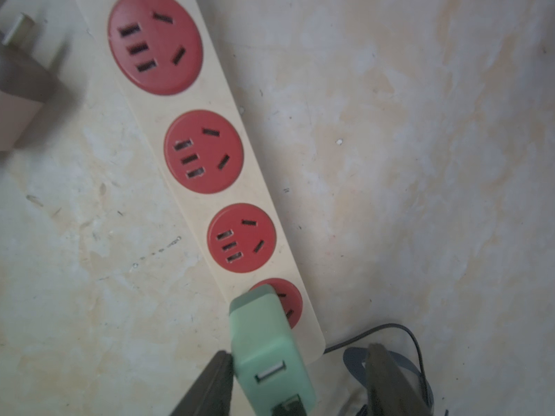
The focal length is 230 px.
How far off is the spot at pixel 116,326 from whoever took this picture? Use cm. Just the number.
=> 16.0
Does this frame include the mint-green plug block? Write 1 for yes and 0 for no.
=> 1
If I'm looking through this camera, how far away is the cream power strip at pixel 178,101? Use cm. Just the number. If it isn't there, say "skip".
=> 11.2
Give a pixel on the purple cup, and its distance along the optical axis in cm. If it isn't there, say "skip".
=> skip
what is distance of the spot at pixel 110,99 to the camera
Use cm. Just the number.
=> 13.7
